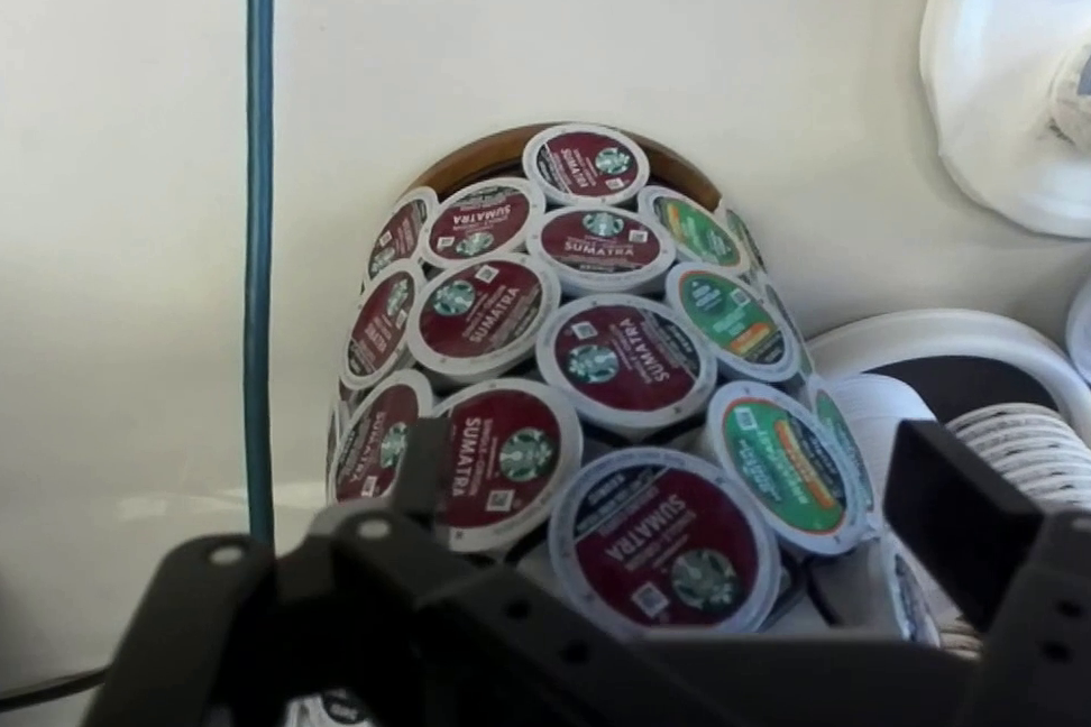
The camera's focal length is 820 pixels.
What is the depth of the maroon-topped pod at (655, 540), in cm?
18.6
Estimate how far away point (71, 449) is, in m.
0.479
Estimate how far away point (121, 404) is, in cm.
46.1
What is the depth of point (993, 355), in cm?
42.2
